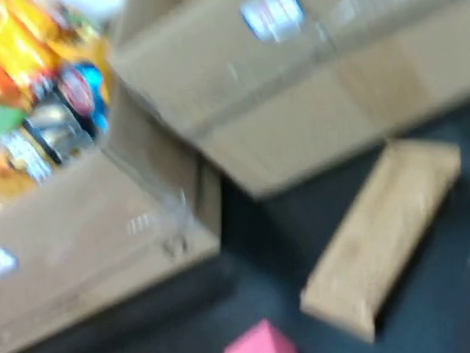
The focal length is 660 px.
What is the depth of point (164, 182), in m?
0.497
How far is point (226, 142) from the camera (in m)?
0.521
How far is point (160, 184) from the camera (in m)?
0.492
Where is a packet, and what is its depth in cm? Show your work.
Location: (380, 234)
Opposite edges: (333, 324), (428, 141)
Apparent size = sqrt((428 - 333)^2 + (324 - 141)^2) = 206 px
Actual size ≈ 14.4 cm
Depth = focal length * actual size / apparent size = 660 * 14.4 / 206 = 46.1 cm
